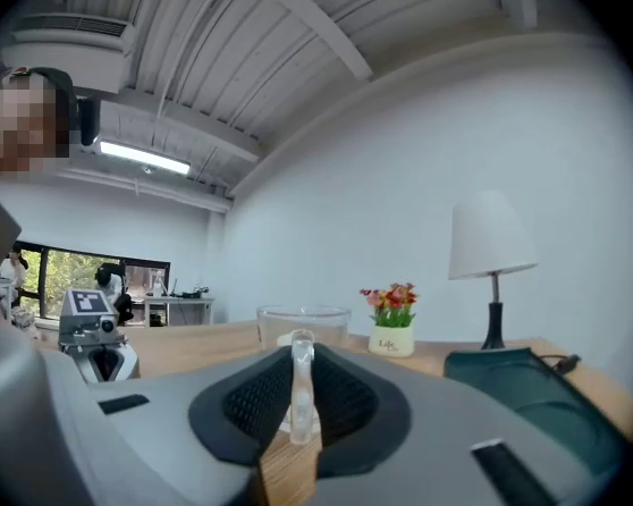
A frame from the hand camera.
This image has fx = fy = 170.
(1) What's the camera depth reading for the point at <210, 190>?
Solution: 2.94 m.
(2) What's the camera depth reading for the point at <163, 275>?
Solution: 2.36 m.
(3) What's the camera depth reading for the point at <258, 115>?
Solution: 1.76 m.
(4) What's the camera depth reading for the point at <450, 326>?
Solution: 0.80 m.
(5) What's the camera depth reading for the point at <263, 161>?
Solution: 2.13 m.
(6) What's the camera depth reading for the point at <455, 291>?
Solution: 0.82 m.
(7) What's the 3D distance the point at <163, 275> to the point at <455, 291>?
Solution: 3.80 m.
(8) distance from camera to the point at <159, 178>?
Solution: 2.04 m.
